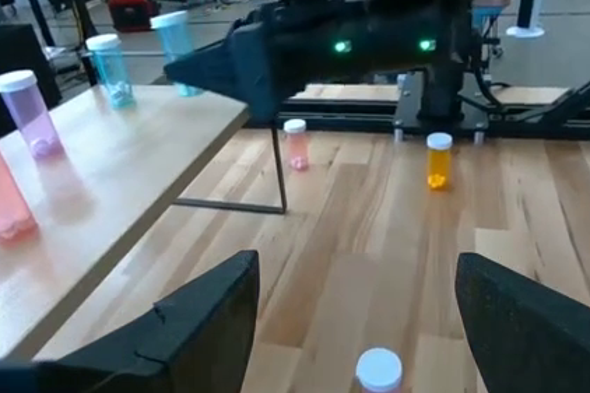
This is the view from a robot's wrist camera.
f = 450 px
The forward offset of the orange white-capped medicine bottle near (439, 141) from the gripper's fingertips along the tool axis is 0.39 meters.
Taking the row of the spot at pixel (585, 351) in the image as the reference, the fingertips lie above it.
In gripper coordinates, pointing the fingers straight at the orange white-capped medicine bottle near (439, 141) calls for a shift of 0.11 meters right and 0.06 meters down.
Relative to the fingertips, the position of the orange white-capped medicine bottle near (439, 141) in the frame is higher.
